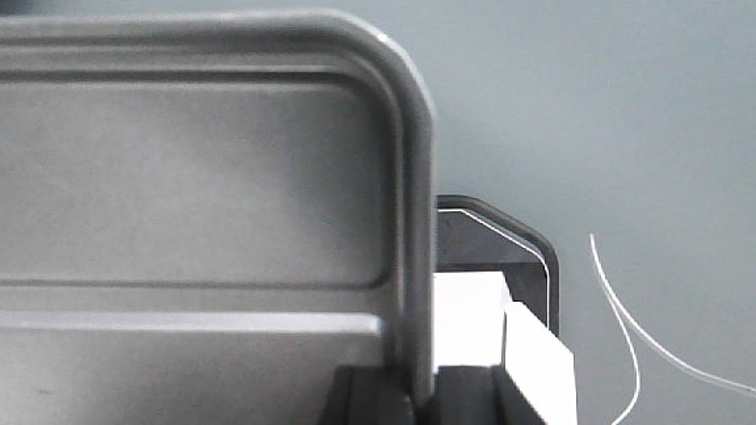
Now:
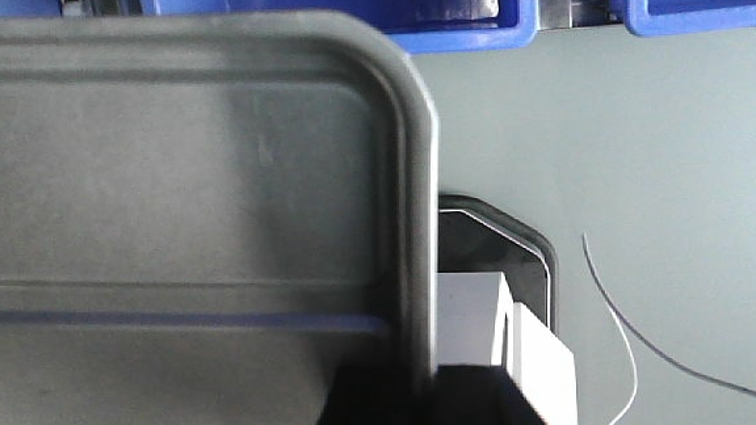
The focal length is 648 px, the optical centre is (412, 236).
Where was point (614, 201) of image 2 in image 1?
[616, 202]
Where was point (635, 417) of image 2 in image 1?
[638, 418]
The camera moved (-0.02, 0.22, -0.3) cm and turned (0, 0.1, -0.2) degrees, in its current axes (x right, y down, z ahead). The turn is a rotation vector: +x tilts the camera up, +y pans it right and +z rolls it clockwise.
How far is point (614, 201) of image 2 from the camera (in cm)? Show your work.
Same point in image 1: (616, 202)
Lens distortion: small
With the camera's turn undone = (616, 202) rotated by (0, -0.1, 0.2) degrees = (615, 203)
Shift in y = 203 − 201 = 2 px, too small to triangulate
Depth ≈ 96.8 cm
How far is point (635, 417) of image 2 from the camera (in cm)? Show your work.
Same point in image 1: (638, 418)
Lens distortion: small
With the camera's turn undone = (638, 418) rotated by (0, -0.1, 0.2) degrees = (636, 419)
Shift in y = 419 − 417 = 2 px, too small to triangulate
Depth ≈ 112.2 cm
